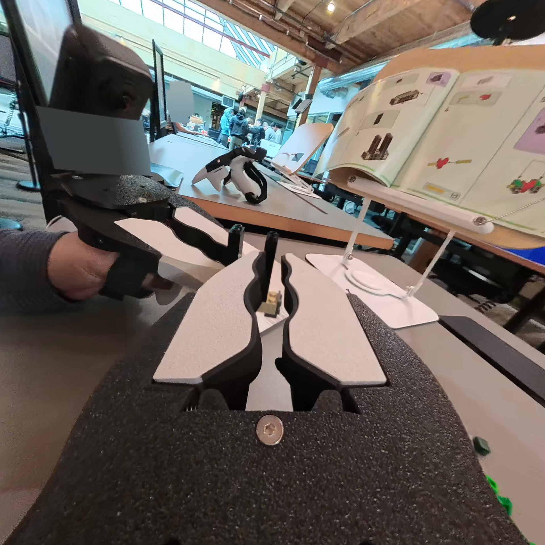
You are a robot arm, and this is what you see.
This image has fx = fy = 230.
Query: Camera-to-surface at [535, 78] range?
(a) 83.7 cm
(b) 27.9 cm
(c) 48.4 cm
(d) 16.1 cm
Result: (b) 27.9 cm
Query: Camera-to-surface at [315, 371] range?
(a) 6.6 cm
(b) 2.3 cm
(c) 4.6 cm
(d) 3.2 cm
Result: (a) 6.6 cm
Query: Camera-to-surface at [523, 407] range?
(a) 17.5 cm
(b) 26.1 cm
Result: (b) 26.1 cm
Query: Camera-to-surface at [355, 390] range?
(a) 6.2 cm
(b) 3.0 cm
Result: (a) 6.2 cm
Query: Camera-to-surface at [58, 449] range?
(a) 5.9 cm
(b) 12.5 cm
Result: (b) 12.5 cm
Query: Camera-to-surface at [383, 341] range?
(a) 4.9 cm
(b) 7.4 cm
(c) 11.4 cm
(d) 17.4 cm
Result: (b) 7.4 cm
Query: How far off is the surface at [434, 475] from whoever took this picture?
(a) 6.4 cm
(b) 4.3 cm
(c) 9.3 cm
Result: (b) 4.3 cm
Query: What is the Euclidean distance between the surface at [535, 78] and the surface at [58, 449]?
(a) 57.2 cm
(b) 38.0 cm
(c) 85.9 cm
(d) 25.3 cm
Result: (a) 57.2 cm
